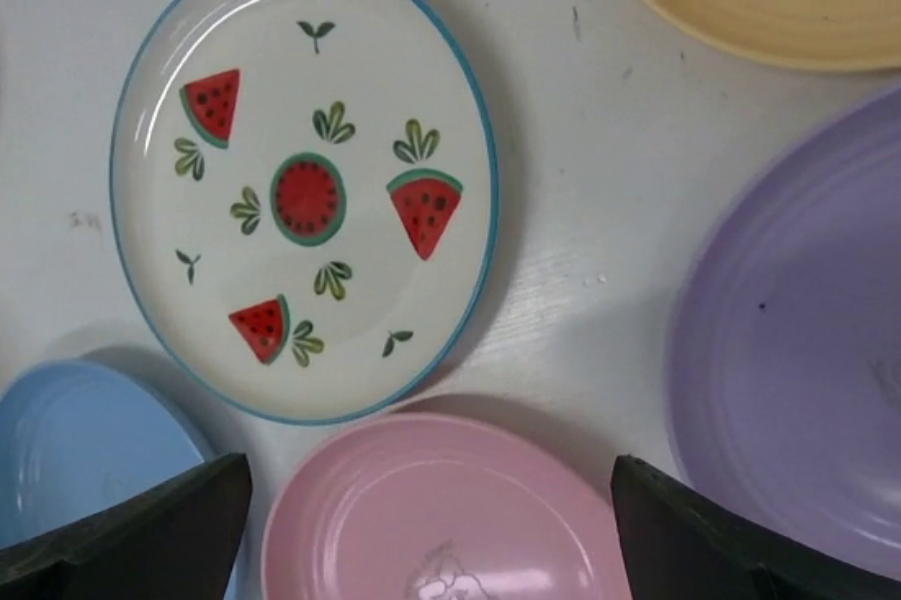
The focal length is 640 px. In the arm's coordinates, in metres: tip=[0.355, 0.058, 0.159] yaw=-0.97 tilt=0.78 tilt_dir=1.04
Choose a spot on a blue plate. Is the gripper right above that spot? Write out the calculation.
Blue plate: pixel (80, 440)
Going straight down, the gripper lands at: (569, 378)
Error right in the picture ≈ -0.300 m
Error up in the picture ≈ -0.057 m
Picture right, in the arm's axes = (cos(yaw), sin(yaw)) = (cos(-0.97), sin(-0.97)) = (0.565, -0.825)
Picture up, in the arm's axes = (-sin(yaw), cos(yaw)) = (0.825, 0.565)
Move = error right · picture right + error up · picture up = -0.300 · (0.565, -0.825) + (-0.057) · (0.825, 0.565) = (-0.217, 0.215) m
New position = tip + move = (0.355, 0.058) + (-0.217, 0.215) = (0.138, 0.273) m
Distance to move = √((-0.217)² + 0.215²) = 0.305 m
Lined up (within 0.02 m)? 0.305 ≥ 0.02, so no
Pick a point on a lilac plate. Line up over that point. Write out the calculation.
Lilac plate: pixel (815, 360)
Going straight down, the gripper lands at: (569, 378)
Error right in the picture ≈ 0.093 m
Error up in the picture ≈ 0.013 m
Picture right, in the arm's axes = (cos(yaw), sin(yaw)) = (cos(-0.97), sin(-0.97)) = (0.565, -0.825)
Picture up, in the arm's axes = (-sin(yaw), cos(yaw)) = (0.825, 0.565)
Move = error right · picture right + error up · picture up = 0.093 · (0.565, -0.825) + 0.013 · (0.825, 0.565) = (0.063, -0.069) m
New position = tip + move = (0.355, 0.058) + (0.063, -0.069) = (0.418, -0.011) m
Distance to move = √(0.063² + (-0.069)²) = 0.093 m
Already lined up (within 0.02 m)? 0.093 ≥ 0.02, so no
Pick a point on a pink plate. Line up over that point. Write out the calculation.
Pink plate: pixel (447, 592)
Going straight down, the gripper lands at: (569, 378)
Error right in the picture ≈ -0.058 m
Error up in the picture ≈ -0.113 m
Picture right, in the arm's axes = (cos(yaw), sin(yaw)) = (cos(-0.97), sin(-0.97)) = (0.565, -0.825)
Picture up, in the arm's axes = (-sin(yaw), cos(yaw)) = (0.825, 0.565)
Move = error right · picture right + error up · picture up = -0.058 · (0.565, -0.825) + (-0.113) · (0.825, 0.565) = (-0.126, -0.016) m
New position = tip + move = (0.355, 0.058) + (-0.126, -0.016) = (0.229, 0.042) m
Distance to move = √((-0.126)² + (-0.016)²) = 0.127 m
Already lined up (within 0.02 m)? 0.127 ≥ 0.02, so no
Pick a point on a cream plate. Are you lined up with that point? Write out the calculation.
Cream plate: pixel (304, 179)
Going straight down, the gripper lands at: (569, 378)
Error right in the picture ≈ -0.126 m
Error up in the picture ≈ 0.087 m
Picture right, in the arm's axes = (cos(yaw), sin(yaw)) = (cos(-0.97), sin(-0.97)) = (0.565, -0.825)
Picture up, in the arm's axes = (-sin(yaw), cos(yaw)) = (0.825, 0.565)
Move = error right · picture right + error up · picture up = -0.126 · (0.565, -0.825) + 0.087 · (0.825, 0.565) = (0.001, 0.153) m
New position = tip + move = (0.355, 0.058) + (0.001, 0.153) = (0.356, 0.211) m
Distance to move = √(0.001² + 0.153²) = 0.153 m
Lined up (within 0.02 m)? 0.153 ≥ 0.02, so no
